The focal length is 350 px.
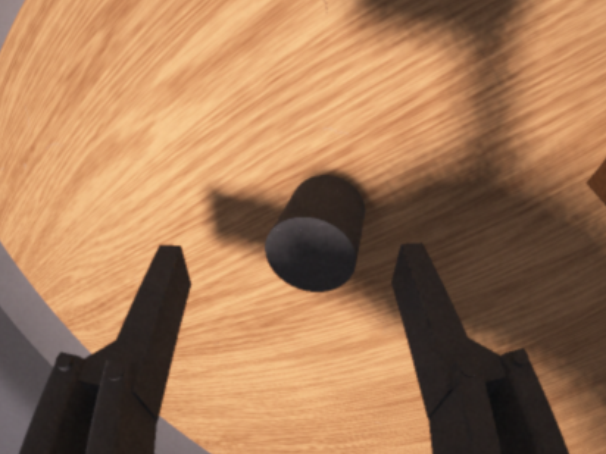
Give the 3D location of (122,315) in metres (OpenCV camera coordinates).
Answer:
(-0.118, 0.062, 0.210)

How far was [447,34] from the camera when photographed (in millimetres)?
88

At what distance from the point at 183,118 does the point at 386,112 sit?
75 millimetres

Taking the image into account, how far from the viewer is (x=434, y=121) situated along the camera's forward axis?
10.4cm

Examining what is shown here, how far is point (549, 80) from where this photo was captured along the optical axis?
8.6cm

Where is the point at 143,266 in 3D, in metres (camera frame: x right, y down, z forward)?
(-0.085, 0.023, 0.176)

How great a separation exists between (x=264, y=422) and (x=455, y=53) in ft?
0.850

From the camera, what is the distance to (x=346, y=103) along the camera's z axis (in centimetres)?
10.8

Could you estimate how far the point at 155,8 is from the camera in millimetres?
103

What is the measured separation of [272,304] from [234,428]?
0.554ft

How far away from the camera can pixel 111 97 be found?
0.127 m

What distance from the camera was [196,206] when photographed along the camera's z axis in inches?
5.69

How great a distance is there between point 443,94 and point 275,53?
5.5 cm

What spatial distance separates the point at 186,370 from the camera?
0.737ft
